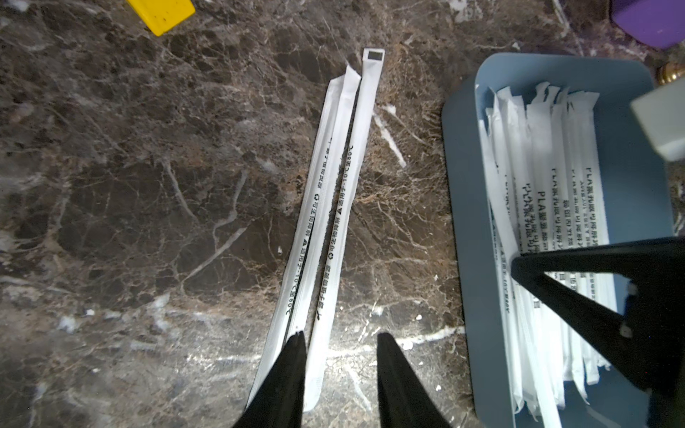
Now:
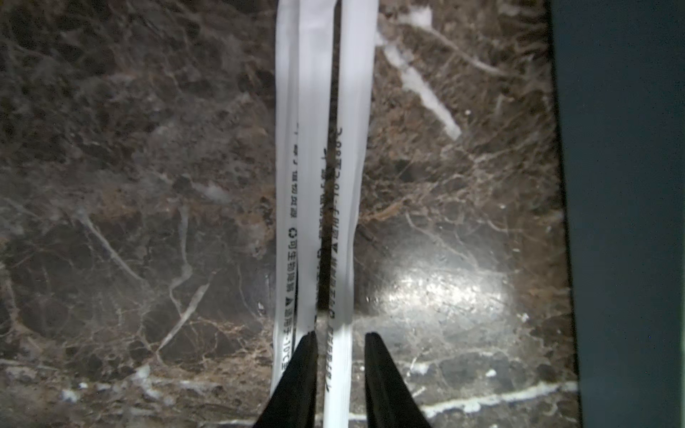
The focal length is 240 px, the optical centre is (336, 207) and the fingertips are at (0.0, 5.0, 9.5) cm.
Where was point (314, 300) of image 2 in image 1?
[319, 248]
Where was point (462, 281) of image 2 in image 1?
[404, 248]
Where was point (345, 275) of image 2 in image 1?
[342, 233]
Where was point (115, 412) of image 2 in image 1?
[112, 345]
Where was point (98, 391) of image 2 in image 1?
[104, 320]
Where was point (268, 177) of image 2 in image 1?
[305, 164]
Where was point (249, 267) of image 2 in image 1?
[278, 220]
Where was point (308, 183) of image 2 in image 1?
[331, 170]
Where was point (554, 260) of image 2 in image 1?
[448, 243]
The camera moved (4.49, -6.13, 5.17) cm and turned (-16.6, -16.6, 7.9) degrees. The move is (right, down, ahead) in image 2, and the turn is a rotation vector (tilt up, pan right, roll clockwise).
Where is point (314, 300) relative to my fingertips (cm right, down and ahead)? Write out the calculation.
Match in image 1: (319, 248)
Lens distortion: small
With the camera's turn undone = (319, 248) rotated by (16.6, 16.6, -7.9) degrees = (391, 175)
Shift in y = 175 − 300 = -125 px
Pixels from centre = 175 − 207 = -32 px
Depth = (focal length × move down − pixels from centre × move ahead) / shift = (240 × (-6.13) − (-32) × 5.17) / (-125) = (-1471.2 − (-165.44)) / (-125) = -1305.76 / (-125) = 10.4 cm
Right of the camera ≈ -1.0 cm
Down from the camera ≈ 3.8 cm
From the fingertips = (right, down, depth) − fingertips = (-1.0, 3.8, 10.4) − (0.0, 5.0, 9.5) = (-1.0, -1.2, 0.9) cm
If I closed now, would that point be between the fingertips? maybe
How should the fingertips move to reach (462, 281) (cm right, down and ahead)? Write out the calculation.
Match in image 1: (404, 248)
Lens distortion: small
With the camera's turn undone = (404, 248) rotated by (16.6, 16.6, -7.9) degrees = (489, 162)
Shift in y = 162 − 281 = -119 px
Pixels from centre = 162 − 207 = -45 px
Depth = (focal length × move down − pixels from centre × move ahead) / shift = (240 × (-6.13) − (-45) × 5.17) / (-119) = (-1471.2 − (-232.65)) / (-119) = -1238.55 / (-119) = 10.4 cm
Right of the camera ≈ 5.5 cm
Down from the camera ≈ 3.0 cm
From the fingertips = (right, down, depth) − fingertips = (5.5, 3.0, 10.4) − (0.0, 5.0, 9.5) = (5.5, -2.0, 0.9) cm
If I closed now, would that point be between the fingertips? no
